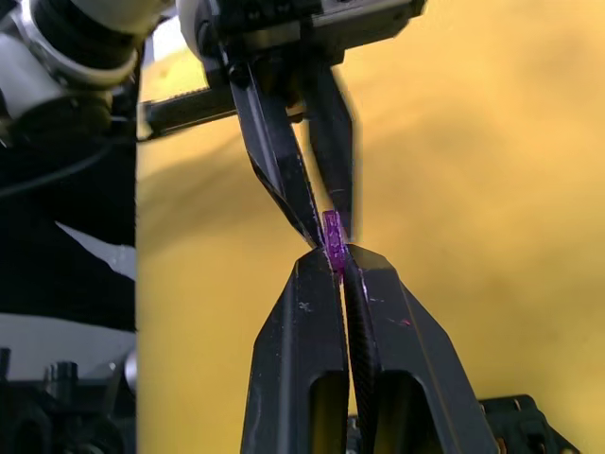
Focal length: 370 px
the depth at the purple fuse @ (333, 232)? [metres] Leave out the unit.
0.099
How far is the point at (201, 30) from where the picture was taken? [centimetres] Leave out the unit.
13.8
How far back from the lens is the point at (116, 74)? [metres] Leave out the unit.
0.243
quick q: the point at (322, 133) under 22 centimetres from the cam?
yes
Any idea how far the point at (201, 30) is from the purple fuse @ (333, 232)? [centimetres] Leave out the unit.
9.6
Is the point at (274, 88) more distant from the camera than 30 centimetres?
no
